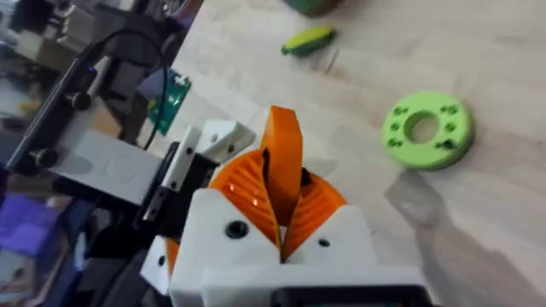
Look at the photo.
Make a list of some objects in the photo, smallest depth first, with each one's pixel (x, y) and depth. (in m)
- green plastic ring: [453, 139]; 0.305 m
- green circuit board: [178, 86]; 0.807 m
- purple box: [26, 225]; 1.621 m

